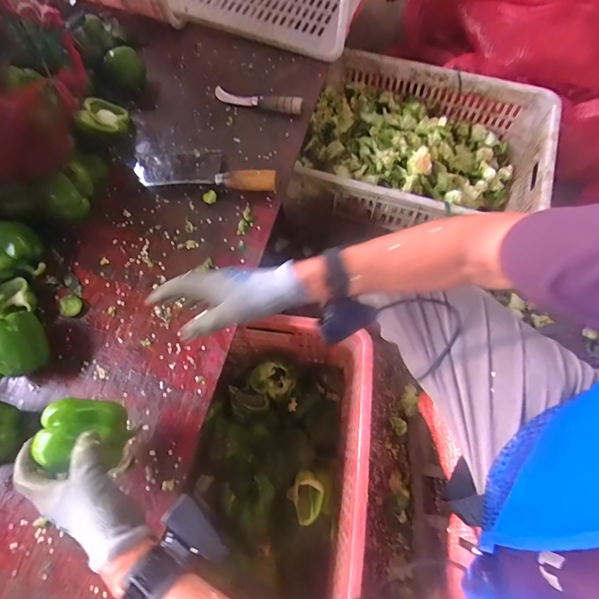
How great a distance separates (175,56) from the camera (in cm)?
79.2

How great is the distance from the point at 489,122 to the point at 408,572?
1.009 m

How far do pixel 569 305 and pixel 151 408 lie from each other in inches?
18.97

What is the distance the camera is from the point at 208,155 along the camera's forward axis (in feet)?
2.134

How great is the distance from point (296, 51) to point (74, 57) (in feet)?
1.311

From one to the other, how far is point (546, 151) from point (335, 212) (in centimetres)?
44.3

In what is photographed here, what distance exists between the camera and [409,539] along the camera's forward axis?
2.453 feet

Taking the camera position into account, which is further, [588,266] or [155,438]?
[155,438]

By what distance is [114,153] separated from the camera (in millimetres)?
670

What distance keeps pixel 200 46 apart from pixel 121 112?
23.4cm

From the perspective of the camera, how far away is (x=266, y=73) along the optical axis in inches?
29.52

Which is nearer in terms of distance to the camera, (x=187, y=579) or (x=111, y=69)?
(x=187, y=579)

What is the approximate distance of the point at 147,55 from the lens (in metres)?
0.751

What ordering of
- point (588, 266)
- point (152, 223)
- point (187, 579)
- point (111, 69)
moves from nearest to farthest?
point (588, 266)
point (187, 579)
point (152, 223)
point (111, 69)

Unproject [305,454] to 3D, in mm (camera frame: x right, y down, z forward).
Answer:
(11, 294, 705)

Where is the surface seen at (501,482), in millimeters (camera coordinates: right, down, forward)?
(170, 153, 311)

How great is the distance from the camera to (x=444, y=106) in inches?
34.42

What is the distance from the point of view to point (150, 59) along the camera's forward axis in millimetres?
749

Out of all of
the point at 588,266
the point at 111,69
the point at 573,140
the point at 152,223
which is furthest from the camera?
the point at 573,140

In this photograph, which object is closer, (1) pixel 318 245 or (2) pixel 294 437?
(2) pixel 294 437

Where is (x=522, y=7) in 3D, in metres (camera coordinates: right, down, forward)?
(0.658, -0.862, 1.095)

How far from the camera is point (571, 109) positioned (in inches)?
37.55

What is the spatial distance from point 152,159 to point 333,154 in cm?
36.3
